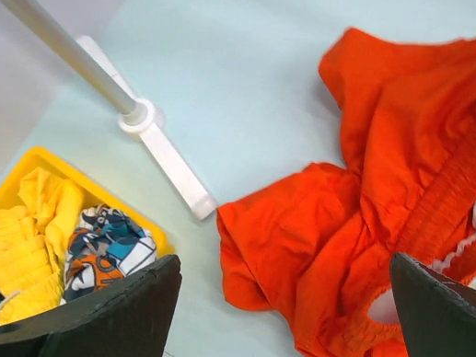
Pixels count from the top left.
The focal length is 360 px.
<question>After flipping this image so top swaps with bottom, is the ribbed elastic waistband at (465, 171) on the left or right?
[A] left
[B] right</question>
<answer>B</answer>
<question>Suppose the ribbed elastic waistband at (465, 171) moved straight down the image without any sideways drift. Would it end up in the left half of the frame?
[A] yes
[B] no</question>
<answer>B</answer>
